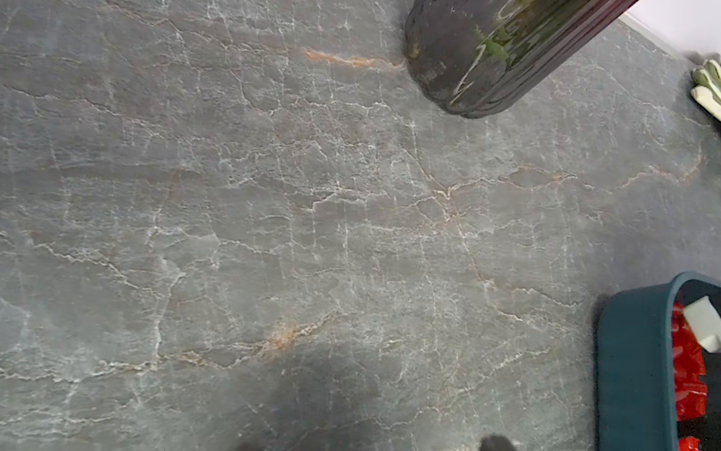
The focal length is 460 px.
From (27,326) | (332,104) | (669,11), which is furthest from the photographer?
(669,11)

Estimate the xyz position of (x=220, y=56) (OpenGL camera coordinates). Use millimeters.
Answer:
(-81, 93, -266)

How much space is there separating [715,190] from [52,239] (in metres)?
0.636

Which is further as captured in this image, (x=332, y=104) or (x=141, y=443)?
(x=332, y=104)

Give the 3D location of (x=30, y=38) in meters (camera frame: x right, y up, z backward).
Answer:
(-0.160, 0.085, -0.221)

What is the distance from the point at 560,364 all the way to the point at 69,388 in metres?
0.318

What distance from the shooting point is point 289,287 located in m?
0.262

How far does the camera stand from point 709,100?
1.723ft

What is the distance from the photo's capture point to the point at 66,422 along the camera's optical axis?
204mm

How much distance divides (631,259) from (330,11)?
337 mm

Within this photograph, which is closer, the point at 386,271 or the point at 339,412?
the point at 339,412

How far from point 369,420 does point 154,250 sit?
0.149 metres

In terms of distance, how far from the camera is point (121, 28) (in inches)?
9.51

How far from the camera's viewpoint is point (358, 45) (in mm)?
314

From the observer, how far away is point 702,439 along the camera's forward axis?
290mm

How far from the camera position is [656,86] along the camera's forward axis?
505 mm

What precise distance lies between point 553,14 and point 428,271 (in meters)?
0.165

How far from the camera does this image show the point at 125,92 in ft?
0.779

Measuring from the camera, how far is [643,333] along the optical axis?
0.332m

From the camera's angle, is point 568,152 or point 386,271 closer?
point 386,271

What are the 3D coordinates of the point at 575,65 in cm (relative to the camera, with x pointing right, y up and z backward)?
(20.7, 14.4, -43.5)

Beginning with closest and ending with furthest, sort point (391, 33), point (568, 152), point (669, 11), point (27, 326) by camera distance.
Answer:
point (27, 326) → point (391, 33) → point (568, 152) → point (669, 11)

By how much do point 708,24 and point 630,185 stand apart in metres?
0.256
